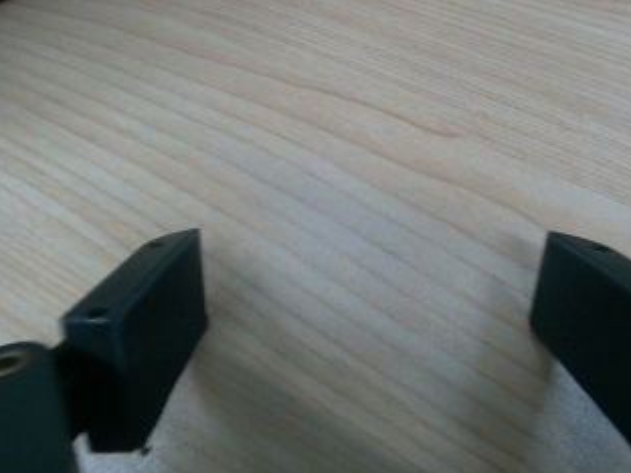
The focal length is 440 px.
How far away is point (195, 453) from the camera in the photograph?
91 mm

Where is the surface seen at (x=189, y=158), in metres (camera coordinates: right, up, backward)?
(-0.036, 0.022, -0.127)

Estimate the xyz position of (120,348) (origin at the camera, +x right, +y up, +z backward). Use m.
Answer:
(-0.027, -0.015, -0.061)

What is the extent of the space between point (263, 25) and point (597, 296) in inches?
5.26

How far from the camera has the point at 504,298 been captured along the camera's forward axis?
10.5 centimetres

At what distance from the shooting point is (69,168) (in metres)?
0.127

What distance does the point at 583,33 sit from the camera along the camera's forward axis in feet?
0.486

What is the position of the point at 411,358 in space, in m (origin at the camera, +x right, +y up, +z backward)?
(0.022, -0.028, -0.099)

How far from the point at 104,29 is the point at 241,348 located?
126mm

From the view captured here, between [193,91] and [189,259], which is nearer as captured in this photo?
[189,259]

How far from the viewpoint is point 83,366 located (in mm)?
62

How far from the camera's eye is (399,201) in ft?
0.388

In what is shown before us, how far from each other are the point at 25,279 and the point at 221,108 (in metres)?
0.071

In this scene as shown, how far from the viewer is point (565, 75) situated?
13.9 cm

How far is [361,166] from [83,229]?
76 millimetres

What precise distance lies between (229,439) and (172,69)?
114 mm

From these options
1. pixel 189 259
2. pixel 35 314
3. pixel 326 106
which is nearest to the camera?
pixel 189 259

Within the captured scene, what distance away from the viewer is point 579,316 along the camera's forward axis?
0.250 ft

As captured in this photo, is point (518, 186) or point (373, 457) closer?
point (373, 457)

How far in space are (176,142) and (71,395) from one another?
3.36 inches

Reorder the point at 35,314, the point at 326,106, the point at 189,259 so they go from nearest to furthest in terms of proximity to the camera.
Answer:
the point at 189,259
the point at 35,314
the point at 326,106

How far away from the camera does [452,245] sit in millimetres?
112
